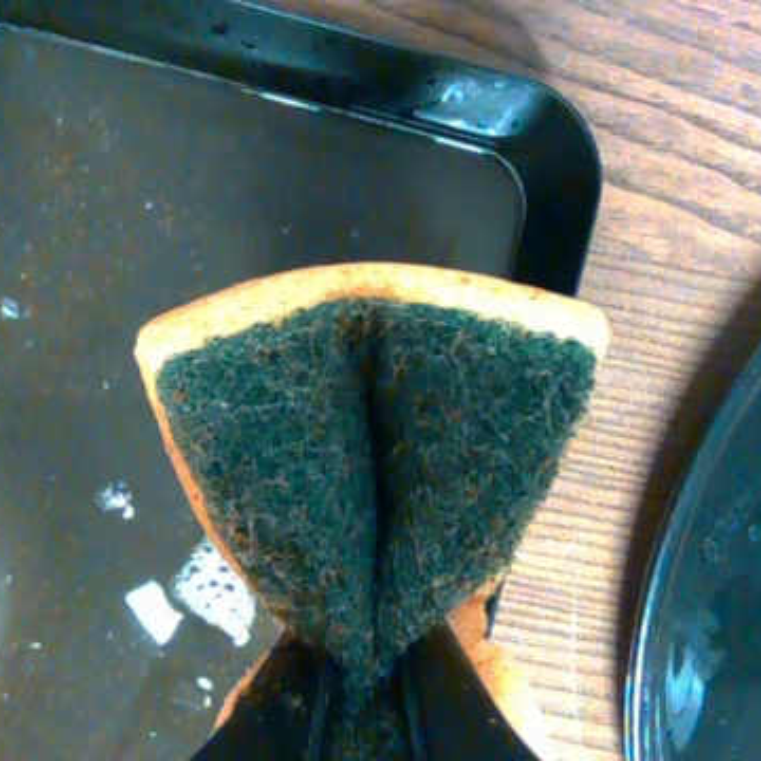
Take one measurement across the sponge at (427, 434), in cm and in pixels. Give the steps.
Real size ≈ 5.1 cm
Edge pixels: (229, 560), (604, 322)
Size in pixels = √((604 − 229)² + (560 − 322)²) = 444 px
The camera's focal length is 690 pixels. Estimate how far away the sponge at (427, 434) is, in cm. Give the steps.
Distance from the camera = focal length × real size / size in pixels = 690 × 5.1 / 444 = 7.9 cm
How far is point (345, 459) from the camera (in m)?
0.079
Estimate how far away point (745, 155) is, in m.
0.218
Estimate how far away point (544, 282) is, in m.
0.191
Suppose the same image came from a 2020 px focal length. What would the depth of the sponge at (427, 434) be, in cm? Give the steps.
Distance from the camera = focal length × real size / size in pixels = 2020 × 5.1 / 444 = 23.2 cm
